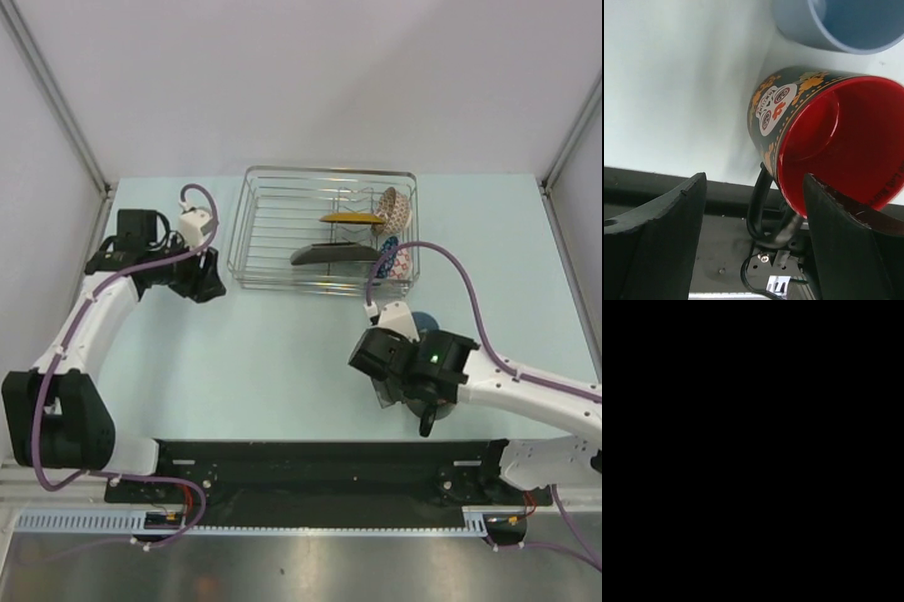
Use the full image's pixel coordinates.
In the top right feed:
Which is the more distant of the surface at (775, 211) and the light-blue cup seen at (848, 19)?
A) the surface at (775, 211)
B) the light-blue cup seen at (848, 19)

A

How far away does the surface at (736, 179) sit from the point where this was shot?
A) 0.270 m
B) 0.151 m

A

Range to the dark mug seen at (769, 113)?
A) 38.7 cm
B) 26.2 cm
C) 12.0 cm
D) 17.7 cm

D

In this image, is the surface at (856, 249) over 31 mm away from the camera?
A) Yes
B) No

A

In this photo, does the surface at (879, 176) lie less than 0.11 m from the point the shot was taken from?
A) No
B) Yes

A

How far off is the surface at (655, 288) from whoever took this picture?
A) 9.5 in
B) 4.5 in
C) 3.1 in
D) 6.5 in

C

